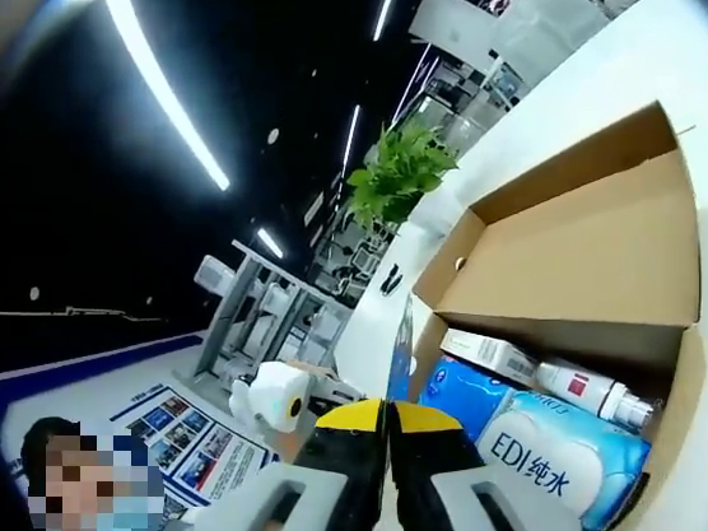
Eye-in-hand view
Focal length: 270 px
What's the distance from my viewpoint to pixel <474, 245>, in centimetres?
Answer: It's about 26.5 centimetres away.
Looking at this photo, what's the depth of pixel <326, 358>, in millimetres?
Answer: Approximately 2367 millimetres.
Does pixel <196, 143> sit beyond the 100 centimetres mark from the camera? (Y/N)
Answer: Y
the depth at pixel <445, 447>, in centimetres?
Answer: Estimated at 6.3 centimetres.
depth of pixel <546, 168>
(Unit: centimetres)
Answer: About 15.9 centimetres.
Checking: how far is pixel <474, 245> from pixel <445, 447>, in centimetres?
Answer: 23.9 centimetres or so.
